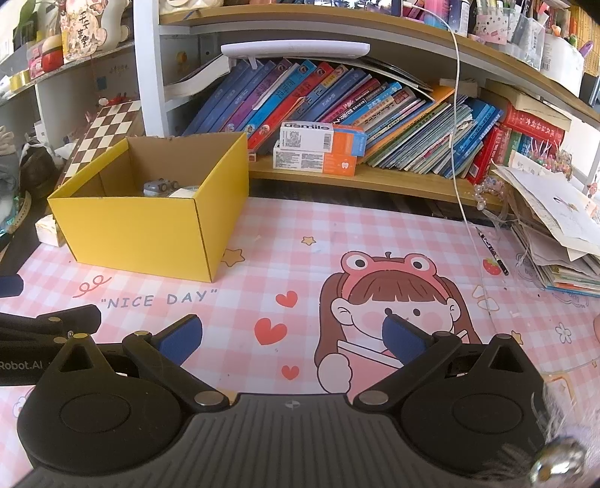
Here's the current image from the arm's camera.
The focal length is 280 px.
Could you figure out which of the spot at (290, 261) and the spot at (158, 321) is farther away?
the spot at (290, 261)
In this picture, how far from the camera is the spot at (342, 229) (inches)?
16.5 inches
Give me the range from the camera to the spot at (356, 290). (in inches)
12.9 inches
Which is the more distant of the spot at (144, 74) and the spot at (328, 193)?
the spot at (328, 193)
Camera distance of the spot at (500, 91) (inches)?
15.8 inches
Compute the norm of the vector from the spot at (158, 321) to the spot at (144, 74). (in inches)
15.1 inches
